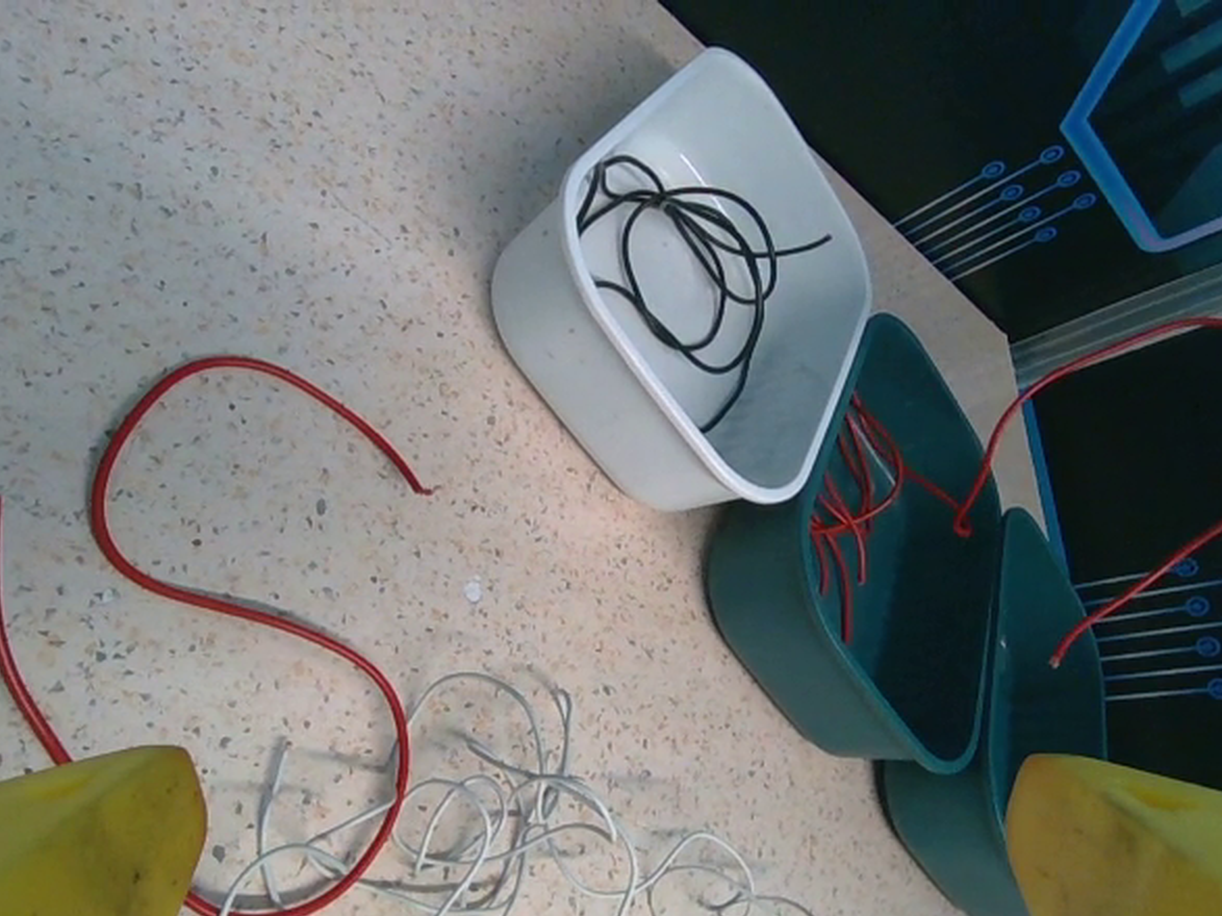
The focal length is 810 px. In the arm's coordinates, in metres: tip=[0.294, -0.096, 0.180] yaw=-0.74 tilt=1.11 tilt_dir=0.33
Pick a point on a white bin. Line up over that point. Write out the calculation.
White bin: at (713, 130)
Where the gripper would land: (142, 826)
Gap right in the image ≈ 0.201 m
Gap up in the image ≈ 0.368 m
Image right, in the arm's axes = (cos(yaw), sin(yaw)) = (cos(-0.74), sin(-0.74)) = (0.738, -0.674)
Image up, in the arm's axes = (-sin(yaw), cos(yaw)) = (0.674, 0.738)
Move = gap right × image right + gap up × image up = 0.201 × (0.738, -0.674) + 0.368 × (0.674, 0.738) = (0.396, 0.136) m
Target = tip + move = (0.294, -0.096) + (0.396, 0.136) = (0.690, 0.040) m
Length of the move = √(0.396² + 0.136²) = 0.419 m
Lined up before moving (within 0.02 m)? 0.419 ≥ 0.02, so no
